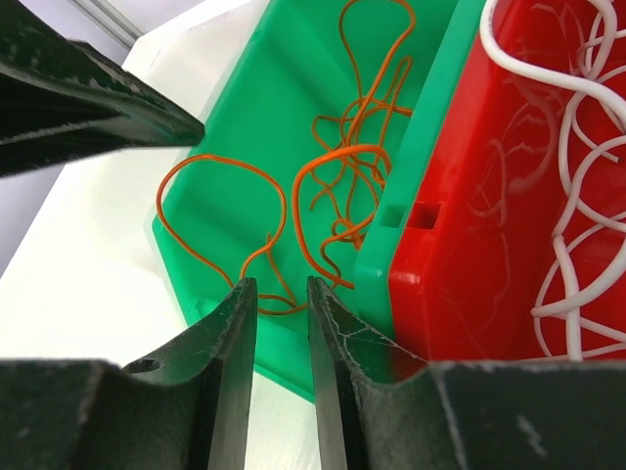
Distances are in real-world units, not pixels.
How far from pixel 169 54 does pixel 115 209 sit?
11.2 cm

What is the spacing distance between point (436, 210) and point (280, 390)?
13.3 cm

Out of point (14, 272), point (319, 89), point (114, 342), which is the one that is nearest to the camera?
point (319, 89)

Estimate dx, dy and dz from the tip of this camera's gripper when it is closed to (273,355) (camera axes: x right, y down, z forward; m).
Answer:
(-0.003, 0.028, 0.008)

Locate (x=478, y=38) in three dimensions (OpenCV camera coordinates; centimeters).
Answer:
(4.3, -5.1, 11.2)

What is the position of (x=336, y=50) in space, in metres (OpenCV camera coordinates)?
(0.011, -0.090, 0.206)

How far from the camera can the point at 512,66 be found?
102 mm

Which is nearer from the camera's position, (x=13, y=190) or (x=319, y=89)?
(x=319, y=89)

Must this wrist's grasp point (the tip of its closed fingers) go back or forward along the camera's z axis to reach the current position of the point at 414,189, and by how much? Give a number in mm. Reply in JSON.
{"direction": "back", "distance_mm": 41}

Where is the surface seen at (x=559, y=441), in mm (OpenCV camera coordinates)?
(18, 15, 31)

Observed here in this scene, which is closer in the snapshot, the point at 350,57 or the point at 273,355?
the point at 273,355

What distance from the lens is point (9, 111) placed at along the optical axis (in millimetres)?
119

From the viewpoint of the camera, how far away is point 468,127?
0.341 feet

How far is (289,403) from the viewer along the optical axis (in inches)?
7.62

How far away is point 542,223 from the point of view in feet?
0.45

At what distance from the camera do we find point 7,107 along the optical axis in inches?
4.65

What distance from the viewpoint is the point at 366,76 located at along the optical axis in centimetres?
21.9

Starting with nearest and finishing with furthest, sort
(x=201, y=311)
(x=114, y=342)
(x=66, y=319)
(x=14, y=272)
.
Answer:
(x=201, y=311)
(x=114, y=342)
(x=66, y=319)
(x=14, y=272)

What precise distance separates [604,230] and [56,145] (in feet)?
0.61

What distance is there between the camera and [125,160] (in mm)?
278

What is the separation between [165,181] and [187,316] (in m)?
0.06

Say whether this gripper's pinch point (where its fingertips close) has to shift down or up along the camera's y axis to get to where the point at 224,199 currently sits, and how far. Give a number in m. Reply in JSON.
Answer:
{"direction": "up", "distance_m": 0.034}

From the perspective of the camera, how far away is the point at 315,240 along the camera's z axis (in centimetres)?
22.2

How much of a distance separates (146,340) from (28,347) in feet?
0.65

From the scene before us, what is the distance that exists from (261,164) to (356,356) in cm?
14.5

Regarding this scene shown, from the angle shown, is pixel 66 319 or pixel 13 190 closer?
pixel 66 319

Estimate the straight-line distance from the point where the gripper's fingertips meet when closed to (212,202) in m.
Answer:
0.06
